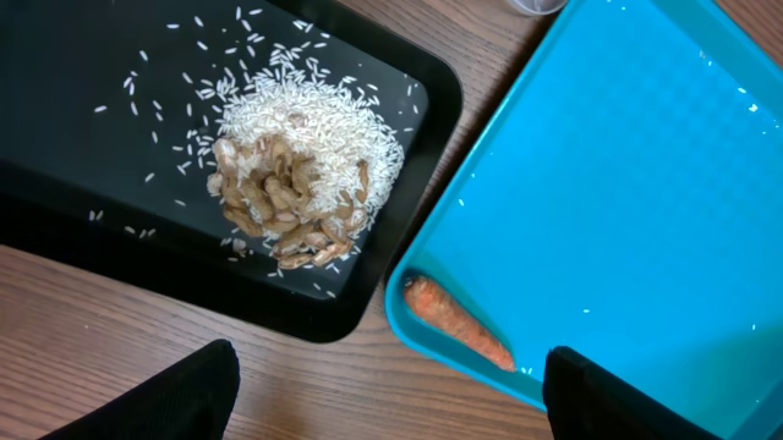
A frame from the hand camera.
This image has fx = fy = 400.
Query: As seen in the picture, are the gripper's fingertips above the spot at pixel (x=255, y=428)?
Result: yes
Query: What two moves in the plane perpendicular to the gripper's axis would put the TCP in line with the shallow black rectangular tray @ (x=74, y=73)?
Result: 0.179 m left, 0.049 m up
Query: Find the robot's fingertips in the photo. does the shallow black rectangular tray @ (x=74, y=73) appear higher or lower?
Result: higher
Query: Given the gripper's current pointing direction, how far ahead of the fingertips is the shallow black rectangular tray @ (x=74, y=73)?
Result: 0.165 m
